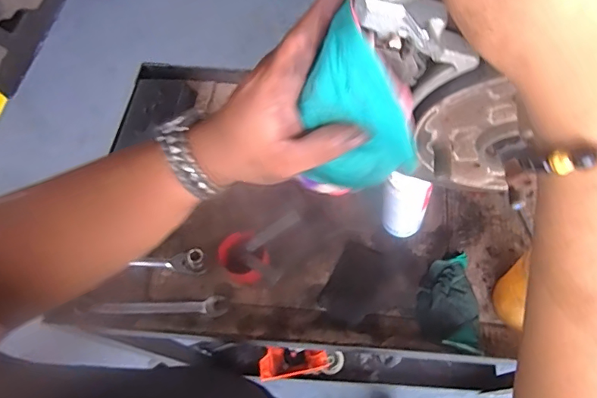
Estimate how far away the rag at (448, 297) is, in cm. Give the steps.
Opposite edges: (461, 252), (470, 354)
True span ≈ 14.3 cm
Span in pixels = √((470 − 461)² + (354 − 252)²) = 102 px
Focal length ≈ 450 px
Depth = focal length × true span ÷ span in pixels = 450 × 14.3 ÷ 102 = 63.1 cm
